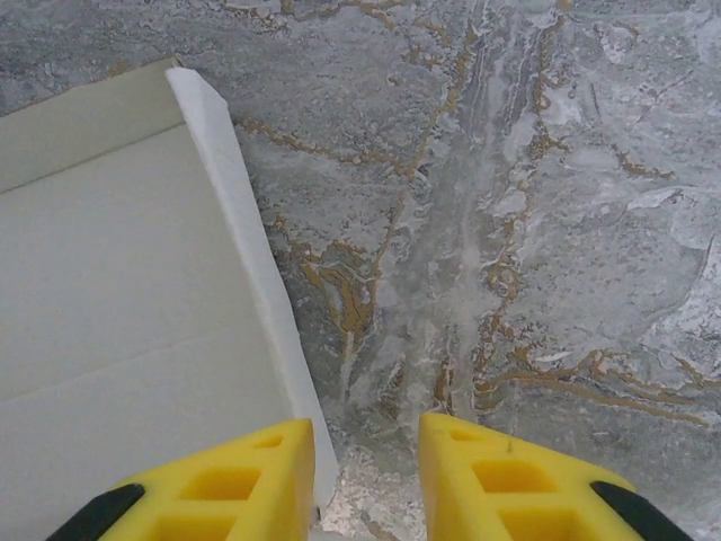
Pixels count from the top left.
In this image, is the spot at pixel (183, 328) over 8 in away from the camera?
No
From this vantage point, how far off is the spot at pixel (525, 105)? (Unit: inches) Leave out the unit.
5.7
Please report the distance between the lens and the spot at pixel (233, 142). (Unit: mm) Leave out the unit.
150
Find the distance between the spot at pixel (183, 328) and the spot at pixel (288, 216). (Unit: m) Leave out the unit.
0.052
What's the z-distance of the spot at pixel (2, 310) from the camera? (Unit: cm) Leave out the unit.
15.9
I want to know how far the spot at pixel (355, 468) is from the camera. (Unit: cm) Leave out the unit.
14.0
